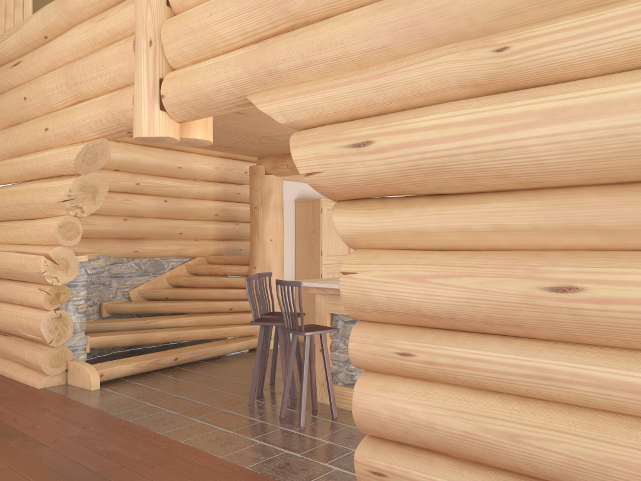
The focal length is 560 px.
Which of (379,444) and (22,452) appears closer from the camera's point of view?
(379,444)

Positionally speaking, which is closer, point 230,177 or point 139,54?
point 139,54

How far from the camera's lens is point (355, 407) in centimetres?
338

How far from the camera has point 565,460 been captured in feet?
8.40

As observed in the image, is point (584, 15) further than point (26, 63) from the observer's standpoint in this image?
No

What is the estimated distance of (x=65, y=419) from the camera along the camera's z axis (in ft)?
17.2

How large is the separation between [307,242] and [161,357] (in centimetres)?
321

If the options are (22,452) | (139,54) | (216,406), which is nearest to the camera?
(22,452)

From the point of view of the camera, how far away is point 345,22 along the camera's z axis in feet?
11.5

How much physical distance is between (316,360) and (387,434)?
8.51ft

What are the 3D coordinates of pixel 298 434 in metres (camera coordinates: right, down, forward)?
(-0.19, 1.69, 4.84)

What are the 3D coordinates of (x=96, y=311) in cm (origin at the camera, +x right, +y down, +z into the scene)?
(-325, 103, 807)

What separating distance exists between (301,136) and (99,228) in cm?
537

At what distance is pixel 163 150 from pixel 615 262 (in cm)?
767

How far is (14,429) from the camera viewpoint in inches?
195

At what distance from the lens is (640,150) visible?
240 centimetres

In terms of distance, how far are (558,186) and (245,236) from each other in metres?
7.89

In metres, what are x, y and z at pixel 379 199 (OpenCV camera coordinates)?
(0.37, -0.26, 3.53)

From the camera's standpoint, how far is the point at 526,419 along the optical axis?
8.95 feet

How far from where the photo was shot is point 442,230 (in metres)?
3.13

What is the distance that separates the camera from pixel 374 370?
134 inches

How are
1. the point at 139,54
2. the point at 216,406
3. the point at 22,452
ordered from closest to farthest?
the point at 22,452 < the point at 139,54 < the point at 216,406

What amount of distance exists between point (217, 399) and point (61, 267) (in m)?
2.42
